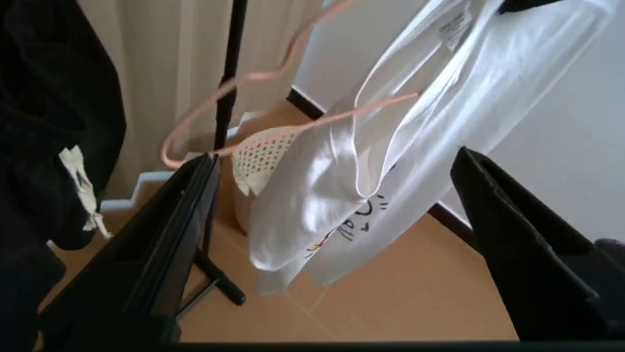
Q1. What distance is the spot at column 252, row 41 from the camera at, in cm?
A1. 117.6 cm

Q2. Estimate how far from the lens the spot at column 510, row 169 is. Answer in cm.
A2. 130.2 cm

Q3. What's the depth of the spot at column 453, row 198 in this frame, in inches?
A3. 60.8 in

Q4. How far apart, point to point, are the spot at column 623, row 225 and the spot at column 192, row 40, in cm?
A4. 160.3 cm

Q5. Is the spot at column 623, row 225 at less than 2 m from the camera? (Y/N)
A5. Y

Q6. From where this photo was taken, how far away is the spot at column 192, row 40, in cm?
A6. 93.6 cm

